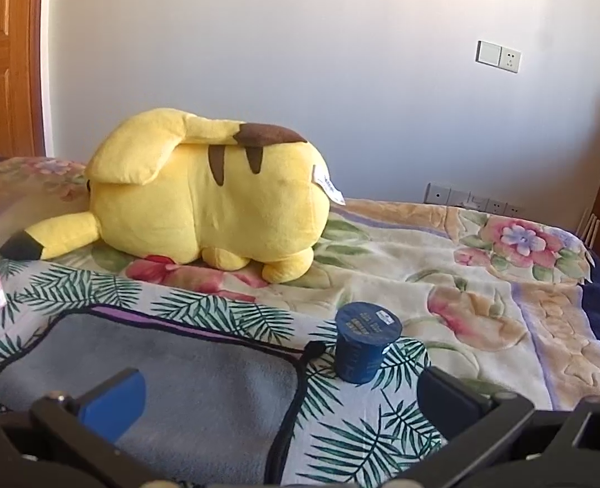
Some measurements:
Query: Please verify whether the lens is less than 300 centimeters from pixel <170, 62>. Yes or no?
Result: yes
Query: Please verify whether the lens is less than 60 centimeters from pixel <34, 24>. Yes or no?
Result: no
Query: Please verify whether the lens is less than 90 centimeters from pixel <168, 174>. Yes or no?
Result: yes
